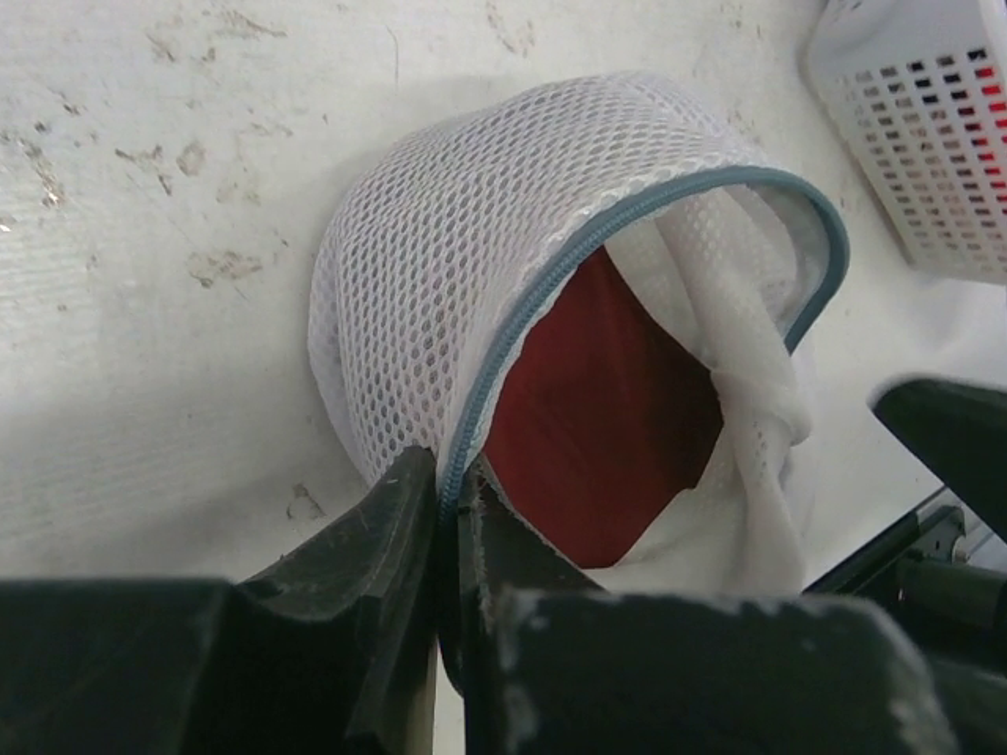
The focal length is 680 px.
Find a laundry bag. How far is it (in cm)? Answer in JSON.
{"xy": [570, 213], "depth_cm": 12.9}
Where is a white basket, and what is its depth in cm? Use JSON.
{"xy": [918, 66], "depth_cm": 33.2}
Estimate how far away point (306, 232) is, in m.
0.22
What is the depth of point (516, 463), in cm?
24.1
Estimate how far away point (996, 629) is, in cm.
38.8
